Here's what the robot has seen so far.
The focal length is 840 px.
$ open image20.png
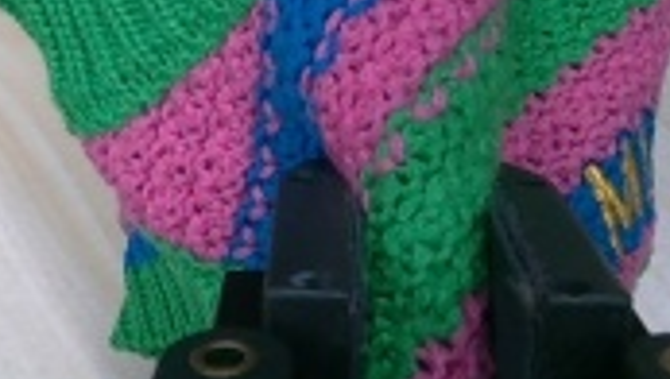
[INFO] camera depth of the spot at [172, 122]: 118 mm
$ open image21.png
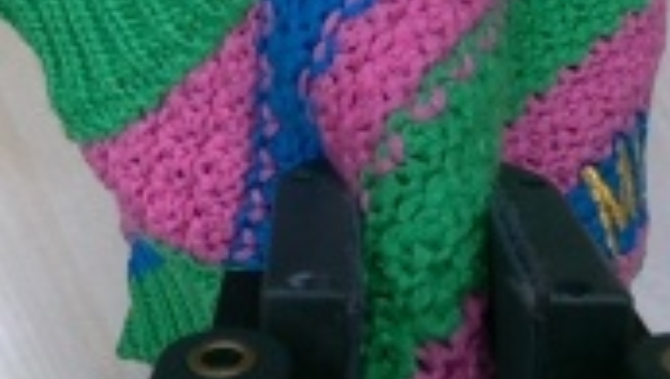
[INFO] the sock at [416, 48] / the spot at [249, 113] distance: 28 mm
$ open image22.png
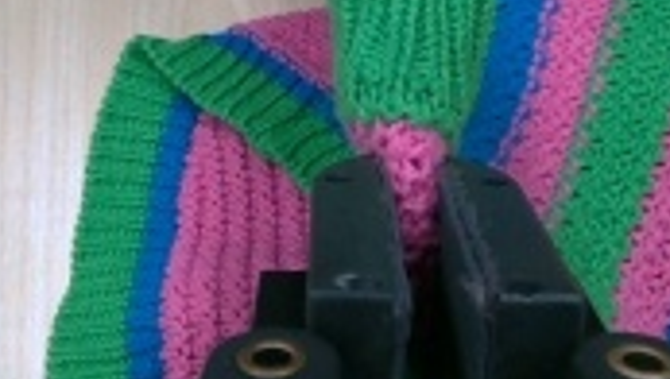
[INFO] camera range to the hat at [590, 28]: 164 mm
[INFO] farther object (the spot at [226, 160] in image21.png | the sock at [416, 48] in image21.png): the spot at [226, 160] in image21.png
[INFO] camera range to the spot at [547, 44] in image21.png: 110 mm
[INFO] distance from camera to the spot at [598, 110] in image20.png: 115 mm
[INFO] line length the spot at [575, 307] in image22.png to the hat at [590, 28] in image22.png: 102 mm
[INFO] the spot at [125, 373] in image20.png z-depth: 187 mm
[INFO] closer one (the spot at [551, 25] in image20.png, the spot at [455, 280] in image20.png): the spot at [455, 280] in image20.png
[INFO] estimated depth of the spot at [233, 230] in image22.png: 179 mm
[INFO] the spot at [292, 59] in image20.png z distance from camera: 97 mm
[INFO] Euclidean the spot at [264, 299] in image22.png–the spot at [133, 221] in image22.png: 96 mm
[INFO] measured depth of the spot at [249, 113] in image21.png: 108 mm
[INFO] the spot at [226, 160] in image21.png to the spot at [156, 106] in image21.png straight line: 14 mm
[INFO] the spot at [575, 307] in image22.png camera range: 76 mm
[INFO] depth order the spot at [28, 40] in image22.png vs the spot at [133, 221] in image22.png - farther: the spot at [28, 40] in image22.png
